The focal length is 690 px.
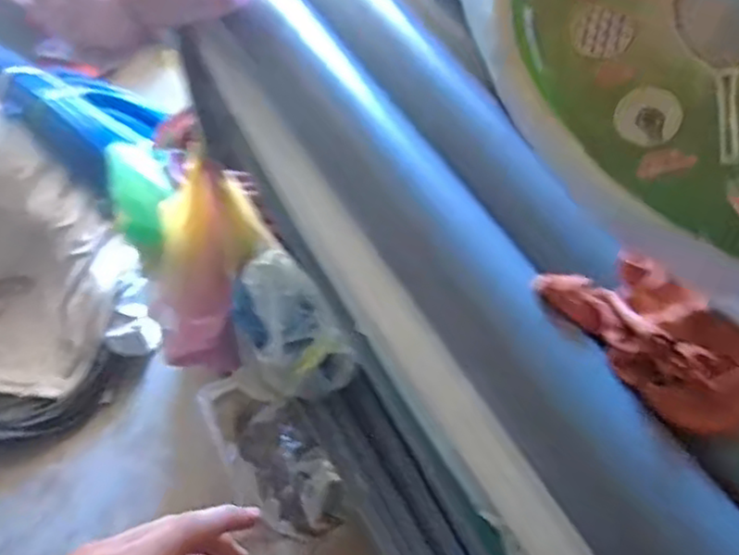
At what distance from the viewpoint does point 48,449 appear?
160.9 cm

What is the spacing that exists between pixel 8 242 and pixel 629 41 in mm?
1632

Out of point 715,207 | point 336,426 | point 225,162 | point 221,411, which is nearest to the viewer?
point 715,207

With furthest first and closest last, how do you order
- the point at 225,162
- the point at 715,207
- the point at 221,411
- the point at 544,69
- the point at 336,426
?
the point at 221,411, the point at 336,426, the point at 225,162, the point at 544,69, the point at 715,207

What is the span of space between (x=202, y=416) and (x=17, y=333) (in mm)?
579

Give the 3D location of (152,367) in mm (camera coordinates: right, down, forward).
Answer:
(-532, 221, 1655)

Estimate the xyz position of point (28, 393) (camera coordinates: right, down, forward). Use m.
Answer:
(-0.809, 0.275, 1.594)

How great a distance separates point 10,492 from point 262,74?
1350mm

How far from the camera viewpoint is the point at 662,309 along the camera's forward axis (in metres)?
0.468

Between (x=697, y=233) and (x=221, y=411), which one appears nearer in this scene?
(x=697, y=233)

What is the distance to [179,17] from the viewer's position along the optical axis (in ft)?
2.184

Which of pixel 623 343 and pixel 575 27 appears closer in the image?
pixel 575 27

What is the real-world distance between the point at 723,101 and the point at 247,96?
480mm

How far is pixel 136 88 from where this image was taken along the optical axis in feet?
7.140

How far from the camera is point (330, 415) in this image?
1200 mm

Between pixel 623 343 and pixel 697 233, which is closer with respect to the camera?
pixel 697 233

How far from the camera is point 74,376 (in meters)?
1.622

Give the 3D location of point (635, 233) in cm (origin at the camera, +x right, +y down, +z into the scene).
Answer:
(14.7, -2.4, 38.4)

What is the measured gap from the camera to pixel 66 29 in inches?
28.63

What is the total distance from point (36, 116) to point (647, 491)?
1.561m

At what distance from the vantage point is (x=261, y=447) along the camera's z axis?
4.610 ft

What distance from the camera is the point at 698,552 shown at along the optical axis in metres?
0.421

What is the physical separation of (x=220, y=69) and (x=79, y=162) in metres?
1.050
